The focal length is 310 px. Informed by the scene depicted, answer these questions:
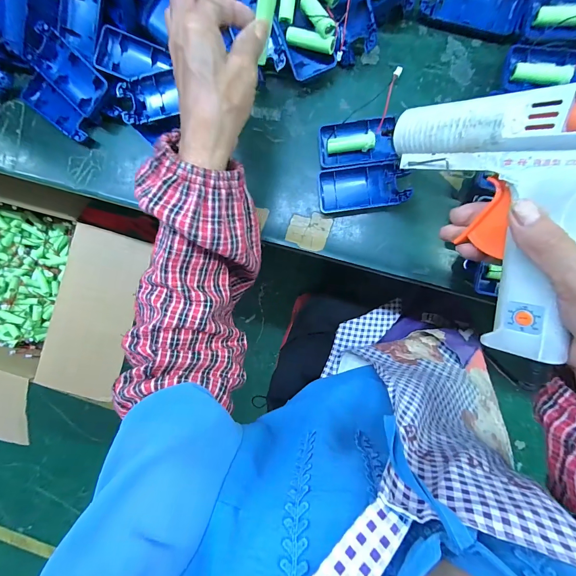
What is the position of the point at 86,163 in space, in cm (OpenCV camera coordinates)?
(-22.9, -14.2, 35.7)

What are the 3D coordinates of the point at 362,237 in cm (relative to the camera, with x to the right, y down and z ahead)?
(8.0, -5.5, 33.9)

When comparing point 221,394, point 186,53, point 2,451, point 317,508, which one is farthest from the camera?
point 2,451

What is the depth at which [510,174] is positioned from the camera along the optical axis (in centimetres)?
20.0

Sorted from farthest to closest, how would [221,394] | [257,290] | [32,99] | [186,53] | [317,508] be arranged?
1. [257,290]
2. [32,99]
3. [221,394]
4. [186,53]
5. [317,508]

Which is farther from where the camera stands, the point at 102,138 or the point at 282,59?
the point at 102,138

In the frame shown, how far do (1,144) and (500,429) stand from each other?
69.1cm

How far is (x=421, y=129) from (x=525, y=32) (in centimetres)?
18.7

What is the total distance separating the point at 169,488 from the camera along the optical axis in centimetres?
19.4

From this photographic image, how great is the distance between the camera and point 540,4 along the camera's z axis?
292 millimetres

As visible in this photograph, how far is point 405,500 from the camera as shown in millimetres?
190

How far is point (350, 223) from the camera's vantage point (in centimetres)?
33.7

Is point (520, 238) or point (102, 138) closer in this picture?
point (520, 238)

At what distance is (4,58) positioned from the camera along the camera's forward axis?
33.9 cm

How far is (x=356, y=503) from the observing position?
0.186 meters

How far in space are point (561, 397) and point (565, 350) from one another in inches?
2.04

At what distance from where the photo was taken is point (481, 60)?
0.320 meters

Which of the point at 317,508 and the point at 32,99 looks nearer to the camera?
the point at 317,508

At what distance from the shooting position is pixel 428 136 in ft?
0.769

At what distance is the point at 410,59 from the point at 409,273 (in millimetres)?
222

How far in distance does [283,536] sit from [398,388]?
6.83 inches

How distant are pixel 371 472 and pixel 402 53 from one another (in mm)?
393

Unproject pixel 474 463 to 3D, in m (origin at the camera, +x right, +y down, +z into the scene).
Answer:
(0.137, 0.130, 0.229)
